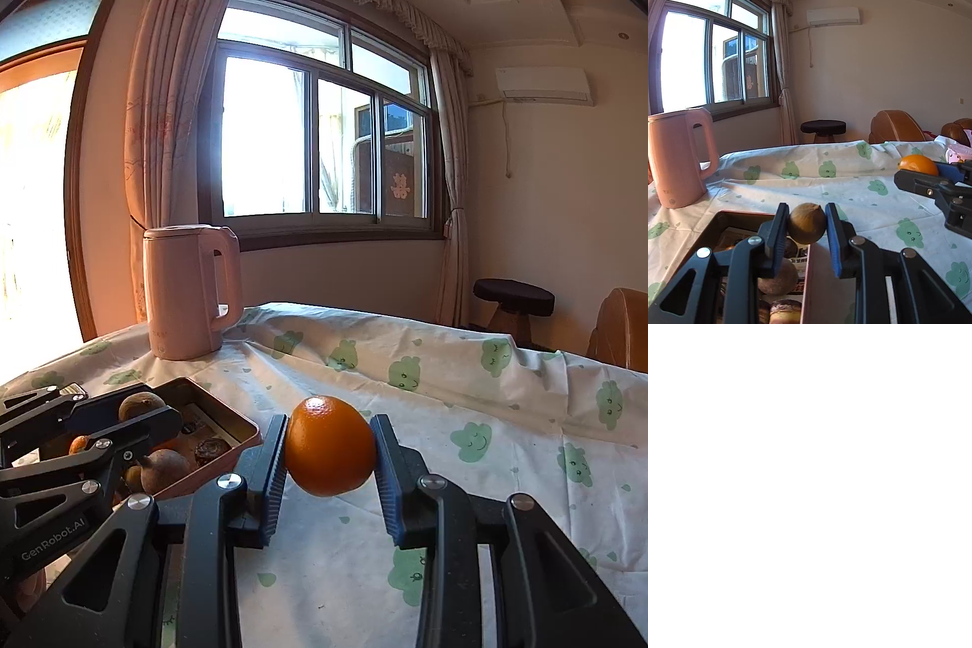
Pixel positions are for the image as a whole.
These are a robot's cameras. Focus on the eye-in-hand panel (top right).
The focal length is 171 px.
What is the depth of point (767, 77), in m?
2.082
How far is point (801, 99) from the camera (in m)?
2.525
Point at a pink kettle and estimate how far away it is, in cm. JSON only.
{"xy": [677, 158], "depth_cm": 29.3}
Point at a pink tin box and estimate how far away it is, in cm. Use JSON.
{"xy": [740, 216], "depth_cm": 24.0}
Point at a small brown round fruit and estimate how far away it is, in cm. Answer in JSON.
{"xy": [806, 222], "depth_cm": 9.9}
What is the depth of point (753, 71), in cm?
187.3
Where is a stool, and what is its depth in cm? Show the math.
Pixel: (822, 130)
Opposite edges: (801, 131), (846, 131)
Span in pixels = 846 − 801 = 45 px
True span ≈ 57.2 cm
Distance = focal length × true span ÷ span in pixels = 171 × 57.2 ÷ 45 = 217.4 cm
